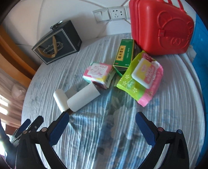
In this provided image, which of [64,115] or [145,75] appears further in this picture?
[145,75]

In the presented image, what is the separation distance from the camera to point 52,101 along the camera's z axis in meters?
0.299

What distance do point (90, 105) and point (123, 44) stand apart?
0.247 m

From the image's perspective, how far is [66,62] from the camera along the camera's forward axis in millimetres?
387

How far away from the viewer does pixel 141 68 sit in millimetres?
200

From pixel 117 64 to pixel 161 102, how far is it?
0.176 meters

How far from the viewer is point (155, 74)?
19.6 centimetres

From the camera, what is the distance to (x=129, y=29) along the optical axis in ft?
1.154

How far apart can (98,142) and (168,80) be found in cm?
30.1

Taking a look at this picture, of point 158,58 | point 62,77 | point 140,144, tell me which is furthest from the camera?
point 62,77

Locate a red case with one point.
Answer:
(160,26)

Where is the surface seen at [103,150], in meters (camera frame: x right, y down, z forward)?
(0.002, 0.173, 0.178)

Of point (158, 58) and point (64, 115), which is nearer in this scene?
point (64, 115)

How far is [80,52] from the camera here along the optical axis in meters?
0.390

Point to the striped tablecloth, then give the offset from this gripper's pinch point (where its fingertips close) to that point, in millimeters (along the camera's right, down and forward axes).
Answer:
(104, 136), offset (4, 98, 67)

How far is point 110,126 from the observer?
0.672 feet

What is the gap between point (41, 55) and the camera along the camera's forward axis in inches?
14.36

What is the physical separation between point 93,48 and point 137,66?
0.268 m

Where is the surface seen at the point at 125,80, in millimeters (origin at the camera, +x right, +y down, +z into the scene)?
(60, -20, 201)
